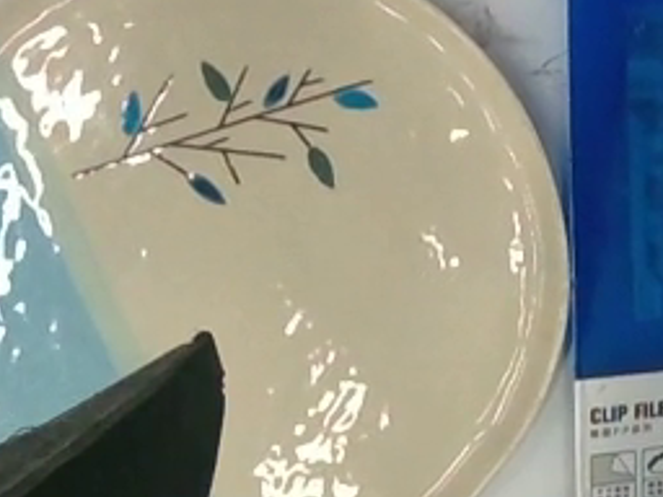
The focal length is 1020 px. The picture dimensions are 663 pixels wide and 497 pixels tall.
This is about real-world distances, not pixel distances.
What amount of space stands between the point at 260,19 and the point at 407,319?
0.10m

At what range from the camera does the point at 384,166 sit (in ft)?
1.02

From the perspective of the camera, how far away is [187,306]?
0.32m

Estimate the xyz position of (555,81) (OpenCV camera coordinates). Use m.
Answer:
(0.071, -0.053, 0.313)

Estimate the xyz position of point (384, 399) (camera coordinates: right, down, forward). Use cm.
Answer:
(1.8, 4.8, 32.8)

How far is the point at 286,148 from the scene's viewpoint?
1.027 feet

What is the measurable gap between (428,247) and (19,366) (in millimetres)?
129

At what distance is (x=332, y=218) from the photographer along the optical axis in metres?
0.32

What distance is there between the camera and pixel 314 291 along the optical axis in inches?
12.66

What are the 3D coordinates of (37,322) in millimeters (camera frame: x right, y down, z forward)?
(-87, 22, 327)

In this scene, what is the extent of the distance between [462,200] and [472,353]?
0.05 m

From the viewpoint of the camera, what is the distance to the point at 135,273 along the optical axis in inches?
12.71

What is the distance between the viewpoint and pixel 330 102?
0.31 metres

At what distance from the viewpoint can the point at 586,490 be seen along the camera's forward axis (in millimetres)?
325

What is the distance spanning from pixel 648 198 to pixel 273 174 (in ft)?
0.38

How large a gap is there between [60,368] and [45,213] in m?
0.05

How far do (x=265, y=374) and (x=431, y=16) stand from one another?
4.81 inches

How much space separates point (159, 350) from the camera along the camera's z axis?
0.33m
